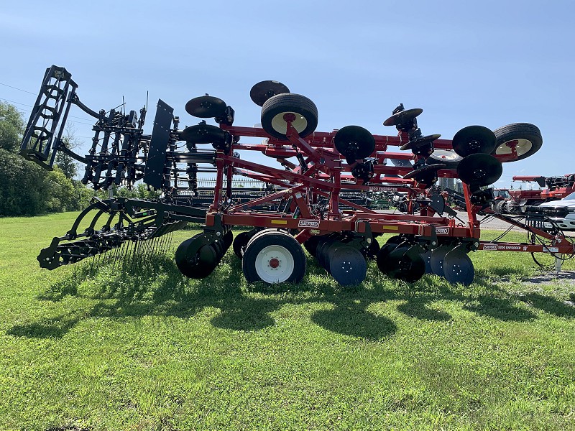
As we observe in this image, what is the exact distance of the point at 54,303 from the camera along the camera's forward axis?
505 centimetres

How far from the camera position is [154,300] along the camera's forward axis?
5309 mm

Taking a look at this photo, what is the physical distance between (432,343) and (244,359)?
1.94m

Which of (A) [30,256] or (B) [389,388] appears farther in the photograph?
(A) [30,256]

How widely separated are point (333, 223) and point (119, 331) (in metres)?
3.67

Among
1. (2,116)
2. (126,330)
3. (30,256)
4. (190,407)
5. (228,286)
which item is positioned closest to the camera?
(190,407)

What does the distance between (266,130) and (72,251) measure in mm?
3739

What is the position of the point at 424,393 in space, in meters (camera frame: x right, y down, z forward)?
(1.05, 1.36, 2.90)

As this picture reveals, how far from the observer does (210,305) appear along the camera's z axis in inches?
199

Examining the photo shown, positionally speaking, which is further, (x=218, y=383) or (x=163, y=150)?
(x=163, y=150)

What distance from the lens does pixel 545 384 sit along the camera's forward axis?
10.2 feet

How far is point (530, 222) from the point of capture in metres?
7.83

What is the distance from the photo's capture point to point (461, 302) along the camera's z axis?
5.39 meters

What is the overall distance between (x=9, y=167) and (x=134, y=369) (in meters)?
36.7

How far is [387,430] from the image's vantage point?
97.0 inches

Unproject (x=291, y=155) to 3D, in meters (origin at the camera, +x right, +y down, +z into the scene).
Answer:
(0.08, -1.28, 8.06)

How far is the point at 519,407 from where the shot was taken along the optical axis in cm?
274

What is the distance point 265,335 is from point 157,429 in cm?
165

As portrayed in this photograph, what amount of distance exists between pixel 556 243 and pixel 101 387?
811 centimetres

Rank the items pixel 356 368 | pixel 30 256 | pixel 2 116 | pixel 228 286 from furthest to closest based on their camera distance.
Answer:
pixel 2 116 → pixel 30 256 → pixel 228 286 → pixel 356 368

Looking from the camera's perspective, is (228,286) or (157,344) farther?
(228,286)

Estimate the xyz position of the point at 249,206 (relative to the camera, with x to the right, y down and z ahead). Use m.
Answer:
(-0.72, -0.17, 7.11)

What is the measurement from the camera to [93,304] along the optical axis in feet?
16.5
